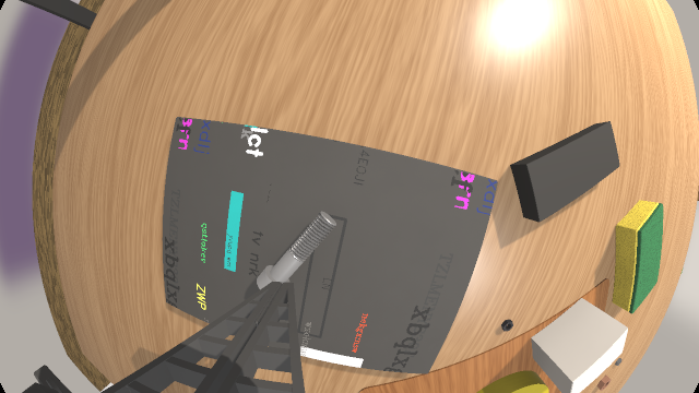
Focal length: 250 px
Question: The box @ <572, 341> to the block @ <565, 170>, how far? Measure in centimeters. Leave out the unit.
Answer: 15.0

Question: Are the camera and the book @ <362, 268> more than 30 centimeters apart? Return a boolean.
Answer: false

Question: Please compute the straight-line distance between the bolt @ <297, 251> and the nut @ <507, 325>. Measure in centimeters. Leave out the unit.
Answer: 18.9

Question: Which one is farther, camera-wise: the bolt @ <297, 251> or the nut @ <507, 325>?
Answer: nut

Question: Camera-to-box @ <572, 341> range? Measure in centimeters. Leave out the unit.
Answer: 12.4

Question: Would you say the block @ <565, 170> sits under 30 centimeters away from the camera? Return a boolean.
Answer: true

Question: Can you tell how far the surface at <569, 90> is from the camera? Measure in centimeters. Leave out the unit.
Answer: 14.2

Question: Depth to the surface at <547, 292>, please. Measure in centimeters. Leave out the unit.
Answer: 16.0

